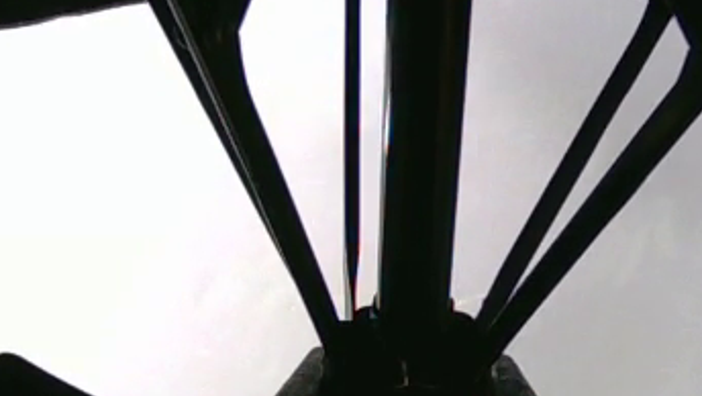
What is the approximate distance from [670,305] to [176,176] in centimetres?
39.6

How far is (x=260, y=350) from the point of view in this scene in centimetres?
66.1

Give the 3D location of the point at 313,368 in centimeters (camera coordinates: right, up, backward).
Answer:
(-0.5, -2.5, -13.2)

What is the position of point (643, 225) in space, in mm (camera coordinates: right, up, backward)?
(234, -22, -687)

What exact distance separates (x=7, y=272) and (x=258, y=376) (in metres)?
0.190

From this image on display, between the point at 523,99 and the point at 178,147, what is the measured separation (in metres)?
0.260

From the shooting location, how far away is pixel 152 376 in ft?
2.158

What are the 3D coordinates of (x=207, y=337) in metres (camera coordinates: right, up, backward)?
(-0.104, -0.103, -0.659)

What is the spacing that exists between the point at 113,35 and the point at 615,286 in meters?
0.419

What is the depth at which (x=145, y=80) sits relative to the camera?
658 millimetres

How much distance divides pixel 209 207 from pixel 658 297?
357 mm

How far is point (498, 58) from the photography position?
2.235 feet

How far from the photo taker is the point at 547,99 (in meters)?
0.682

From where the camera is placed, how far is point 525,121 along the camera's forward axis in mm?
681

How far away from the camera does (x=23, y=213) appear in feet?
2.145

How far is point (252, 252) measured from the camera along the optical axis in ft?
2.170

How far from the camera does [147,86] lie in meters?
0.658

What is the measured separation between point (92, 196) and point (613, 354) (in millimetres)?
412
